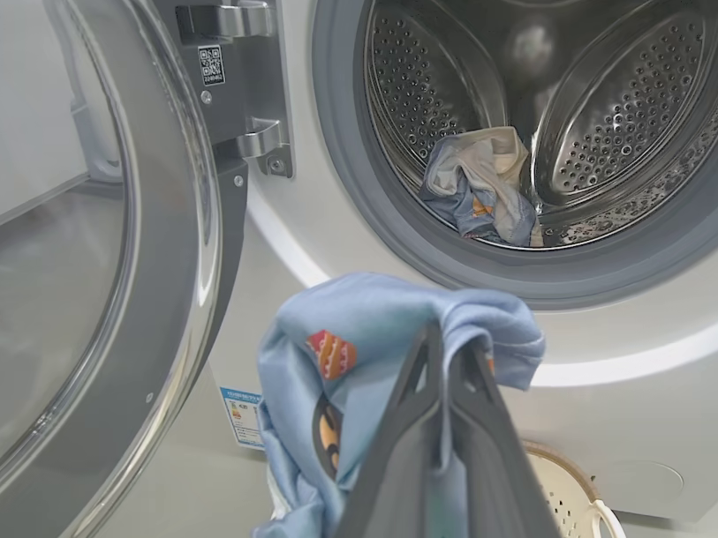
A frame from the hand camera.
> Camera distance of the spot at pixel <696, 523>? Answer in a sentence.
The spot at pixel <696, 523> is at a depth of 504 mm.
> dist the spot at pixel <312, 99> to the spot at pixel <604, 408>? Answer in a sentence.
The straight-line distance between the spot at pixel <312, 99> and the spot at pixel <604, 408> is 397 mm.
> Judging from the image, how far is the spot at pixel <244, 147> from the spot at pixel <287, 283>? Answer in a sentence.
The spot at pixel <244, 147> and the spot at pixel <287, 283> are 132 mm apart.
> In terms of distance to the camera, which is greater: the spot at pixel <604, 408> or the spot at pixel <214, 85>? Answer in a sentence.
Of the spot at pixel <604, 408> and the spot at pixel <214, 85>, the one farther from the camera is the spot at pixel <604, 408>.
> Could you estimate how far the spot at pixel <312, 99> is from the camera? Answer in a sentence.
Looking through the camera, the spot at pixel <312, 99> is about 324 mm away.
